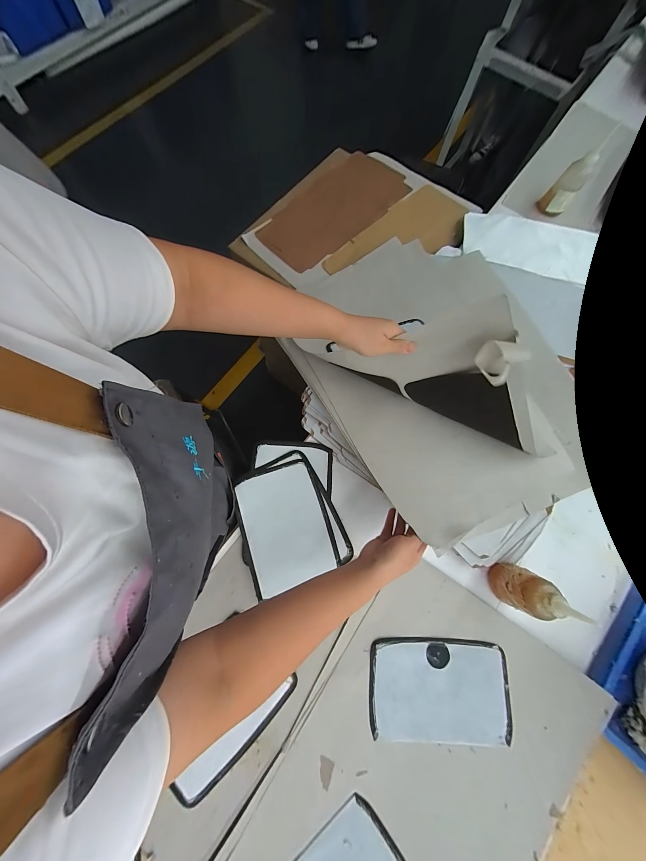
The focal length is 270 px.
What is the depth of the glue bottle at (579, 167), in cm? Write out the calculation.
Edge pixels: (620, 125), (540, 214)
Real size ~ 26.9 cm
Size in the image = sqrt((620 - 540)**2 + (214 - 125)**2) = 120 px
Distance from the camera = focal length * real size / size in the image = 270 * 26.9 / 120 = 60.5 cm
